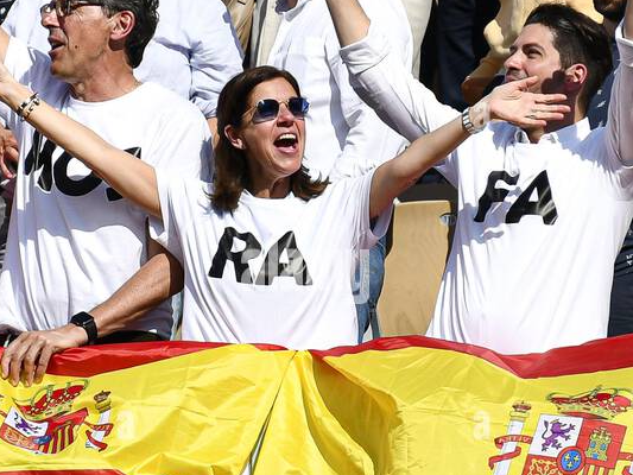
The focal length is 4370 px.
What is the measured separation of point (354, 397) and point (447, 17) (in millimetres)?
6164

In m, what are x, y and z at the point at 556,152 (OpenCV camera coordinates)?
(0.76, -0.27, 13.85)

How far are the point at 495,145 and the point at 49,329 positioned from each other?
1546 millimetres

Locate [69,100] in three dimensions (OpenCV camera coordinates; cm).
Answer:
(-84, -47, 1485)

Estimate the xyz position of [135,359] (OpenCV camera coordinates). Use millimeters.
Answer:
(-547, 369, 13220)

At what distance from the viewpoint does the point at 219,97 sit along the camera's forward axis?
590 inches

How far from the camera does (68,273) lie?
1424 centimetres

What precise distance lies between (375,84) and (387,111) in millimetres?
108

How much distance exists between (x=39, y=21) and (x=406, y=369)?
11.5ft

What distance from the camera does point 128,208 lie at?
565 inches

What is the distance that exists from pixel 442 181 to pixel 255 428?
6.55m

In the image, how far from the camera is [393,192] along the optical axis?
13663 mm

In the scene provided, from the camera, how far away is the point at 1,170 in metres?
16.2

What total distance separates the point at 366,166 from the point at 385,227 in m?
1.47

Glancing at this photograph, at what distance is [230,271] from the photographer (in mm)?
13734

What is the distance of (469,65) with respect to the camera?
18.8 m

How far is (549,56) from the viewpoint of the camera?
1405 cm

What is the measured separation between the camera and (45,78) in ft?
49.3
